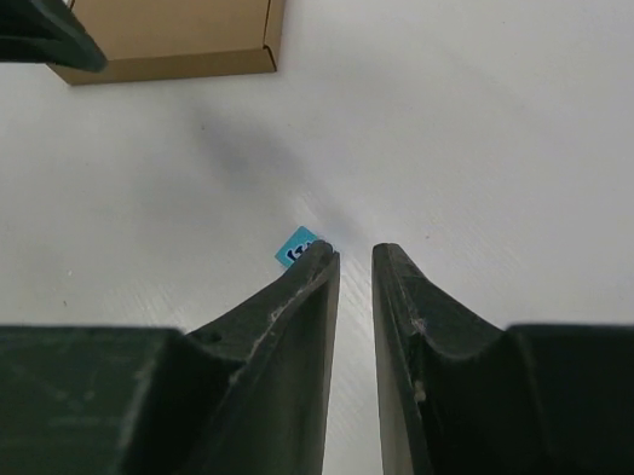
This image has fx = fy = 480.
[request] if the hand moves 540 mm straight ahead, does it still fall short of the box located at x=178, y=7
Return JSON.
[reply] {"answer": false}
[request] Need the left-right offset of the box located at x=178, y=7 wrt the fingertips. Use millimeters. Roughly is fine. Return JSON. Use signs: + is left.
[reply] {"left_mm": 165}
